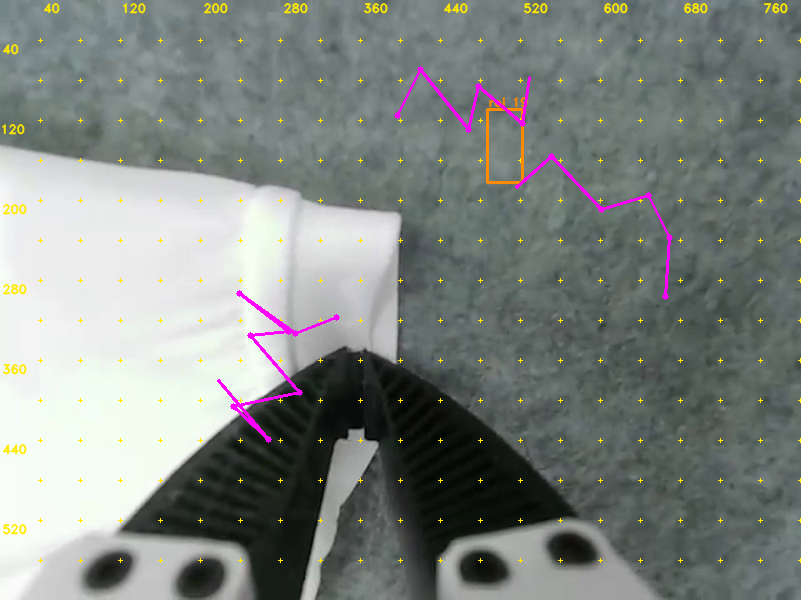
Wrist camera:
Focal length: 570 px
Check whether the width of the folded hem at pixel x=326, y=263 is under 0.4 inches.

no

